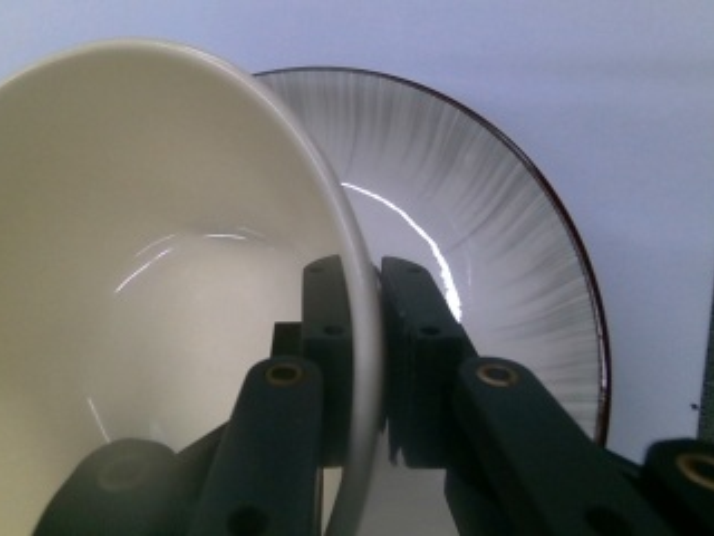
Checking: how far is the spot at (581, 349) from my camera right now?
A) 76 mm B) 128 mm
B
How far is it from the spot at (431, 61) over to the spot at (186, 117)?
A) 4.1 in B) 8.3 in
A
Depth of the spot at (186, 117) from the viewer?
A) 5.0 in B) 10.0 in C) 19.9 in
A
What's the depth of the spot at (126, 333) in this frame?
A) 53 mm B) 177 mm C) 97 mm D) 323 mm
B
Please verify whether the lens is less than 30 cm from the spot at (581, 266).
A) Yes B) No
A
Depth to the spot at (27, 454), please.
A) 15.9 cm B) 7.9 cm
A
